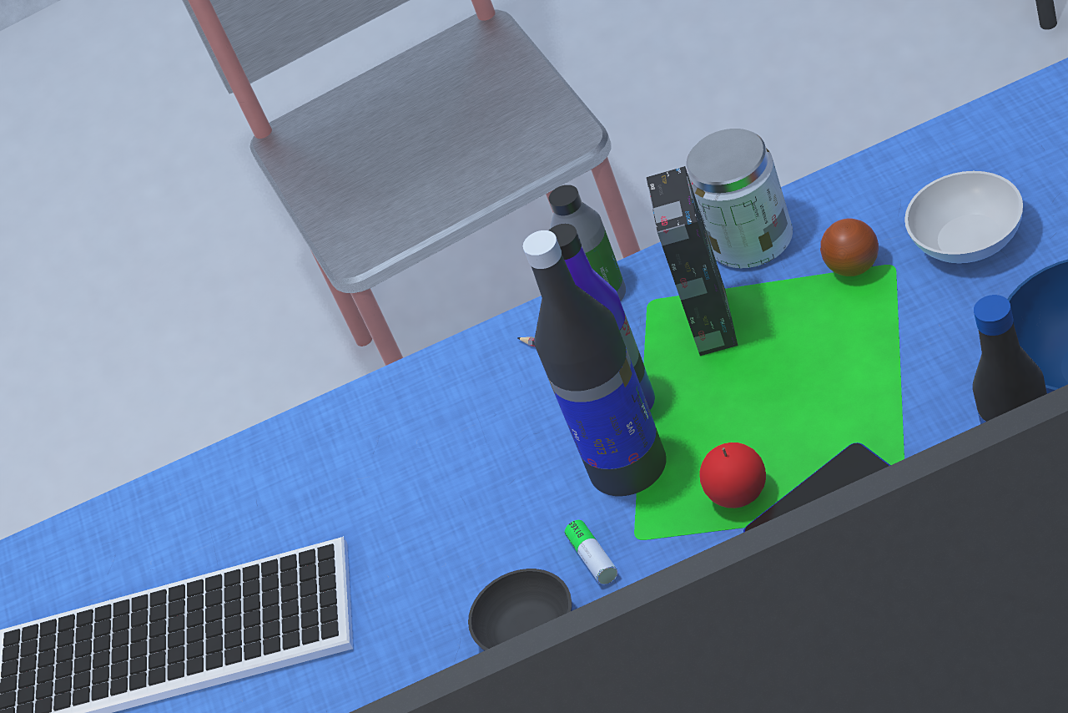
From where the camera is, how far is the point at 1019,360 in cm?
199.2

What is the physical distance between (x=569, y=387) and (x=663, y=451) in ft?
0.515

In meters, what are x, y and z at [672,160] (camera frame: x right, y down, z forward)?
(0.229, -0.324, 3.971)

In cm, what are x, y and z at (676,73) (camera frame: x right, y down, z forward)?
(24.4, -48.5, 412.1)

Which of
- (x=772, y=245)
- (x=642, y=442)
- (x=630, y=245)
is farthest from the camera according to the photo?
(x=630, y=245)

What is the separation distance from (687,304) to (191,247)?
79.81 inches

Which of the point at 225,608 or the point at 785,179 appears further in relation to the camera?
the point at 785,179

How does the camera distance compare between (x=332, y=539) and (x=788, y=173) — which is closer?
(x=332, y=539)

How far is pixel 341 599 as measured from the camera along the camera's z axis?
2243 millimetres

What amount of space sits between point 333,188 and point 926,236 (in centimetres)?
127.9

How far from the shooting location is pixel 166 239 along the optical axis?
13.810 ft

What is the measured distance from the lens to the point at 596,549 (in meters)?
2.188

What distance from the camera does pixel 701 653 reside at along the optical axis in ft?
5.163

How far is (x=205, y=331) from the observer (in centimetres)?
401.2

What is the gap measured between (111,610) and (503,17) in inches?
60.09

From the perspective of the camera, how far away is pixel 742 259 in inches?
94.22

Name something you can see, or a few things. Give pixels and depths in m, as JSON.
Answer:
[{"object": "jar", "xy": [739, 198], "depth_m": 2.334}, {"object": "battery", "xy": [591, 552], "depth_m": 2.187}]

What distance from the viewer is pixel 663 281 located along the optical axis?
2.430 m
